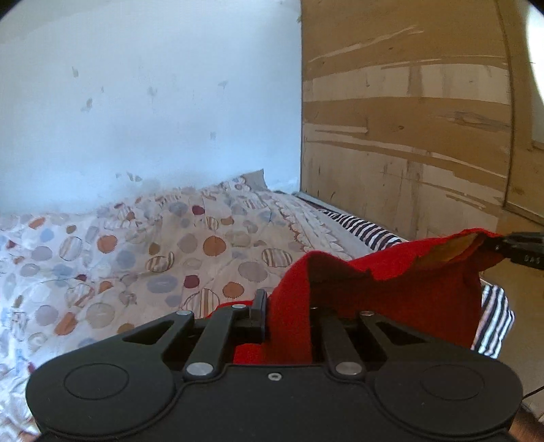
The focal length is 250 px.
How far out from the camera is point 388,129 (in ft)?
3.220

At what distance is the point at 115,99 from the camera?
42.11 inches

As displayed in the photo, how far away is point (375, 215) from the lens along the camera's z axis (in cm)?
117.2

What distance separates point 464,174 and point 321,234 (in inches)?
22.70

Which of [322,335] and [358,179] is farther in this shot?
[358,179]

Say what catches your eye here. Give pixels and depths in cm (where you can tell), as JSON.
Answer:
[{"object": "red garment", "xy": [384, 296]}, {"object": "wooden panel", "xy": [407, 129], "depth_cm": 88.8}]

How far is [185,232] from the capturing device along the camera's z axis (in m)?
0.655

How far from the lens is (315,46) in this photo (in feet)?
4.157

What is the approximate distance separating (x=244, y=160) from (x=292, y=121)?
16.71 inches

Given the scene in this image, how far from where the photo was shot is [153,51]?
105.1 centimetres

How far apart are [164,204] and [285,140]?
43.25 inches

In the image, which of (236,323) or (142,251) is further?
(142,251)

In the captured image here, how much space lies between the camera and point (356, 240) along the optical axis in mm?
783

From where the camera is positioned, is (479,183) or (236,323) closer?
(236,323)

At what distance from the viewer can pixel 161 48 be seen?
3.487 ft

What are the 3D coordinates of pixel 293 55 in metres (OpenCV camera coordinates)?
(0.120, -1.207, 1.402)

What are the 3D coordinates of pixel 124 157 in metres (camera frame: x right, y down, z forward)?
(-0.863, -0.444, 1.220)

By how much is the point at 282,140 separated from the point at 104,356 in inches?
66.16
